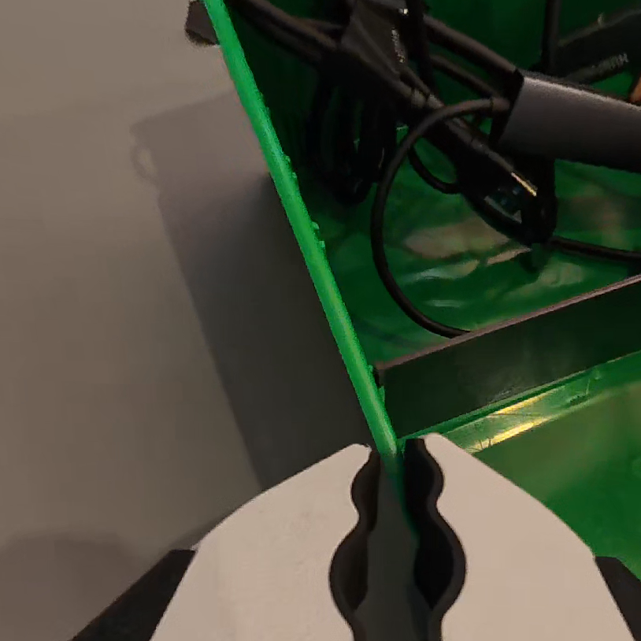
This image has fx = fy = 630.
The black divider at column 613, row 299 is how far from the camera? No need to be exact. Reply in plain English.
About 19 cm from the camera.

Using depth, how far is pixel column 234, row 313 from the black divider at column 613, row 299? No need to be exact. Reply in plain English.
Around 15 cm.

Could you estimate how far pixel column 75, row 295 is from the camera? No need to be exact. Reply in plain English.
28 cm from the camera.

